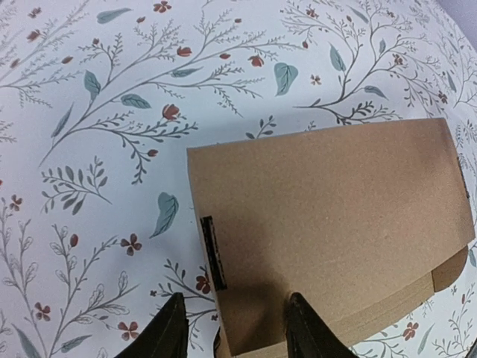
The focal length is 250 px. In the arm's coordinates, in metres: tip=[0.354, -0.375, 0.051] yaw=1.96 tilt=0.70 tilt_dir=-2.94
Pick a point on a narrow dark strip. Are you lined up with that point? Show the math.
Narrow dark strip: at (215, 253)
Spot straight below the gripper: (237, 306)
Offset right in the image ≈ -0.009 m
Offset up in the image ≈ 0.022 m
Image right, in the arm's axes = (cos(yaw), sin(yaw)) = (cos(1.96), sin(1.96)) = (-0.379, 0.925)
Image up, in the arm's axes = (-sin(yaw), cos(yaw)) = (-0.925, -0.379)
Move = offset right × image right + offset up × image up = -0.009 × (-0.379, 0.925) + 0.022 × (-0.925, -0.379) = (-0.017, -0.017) m
Target = tip + move = (0.354, -0.375) + (-0.017, -0.017) = (0.337, -0.392) m
Length of the move = √((-0.017)² + (-0.017)²) = 0.024 m
Lined up (within 0.02 m)? 0.024 ≥ 0.02, so no
